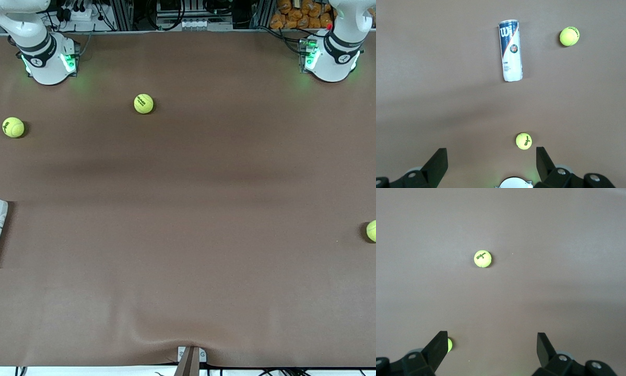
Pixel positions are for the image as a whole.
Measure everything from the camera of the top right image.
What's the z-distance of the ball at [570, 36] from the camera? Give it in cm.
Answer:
53.3 centimeters or so.
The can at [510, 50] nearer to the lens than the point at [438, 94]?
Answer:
Yep.
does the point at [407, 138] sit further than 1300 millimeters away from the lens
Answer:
Nope.
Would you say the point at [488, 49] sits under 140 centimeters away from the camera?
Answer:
Yep.
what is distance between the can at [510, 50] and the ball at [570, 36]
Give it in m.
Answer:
I get 0.218 meters.
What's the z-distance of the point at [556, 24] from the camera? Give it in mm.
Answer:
Somewhere near 575 millimeters.
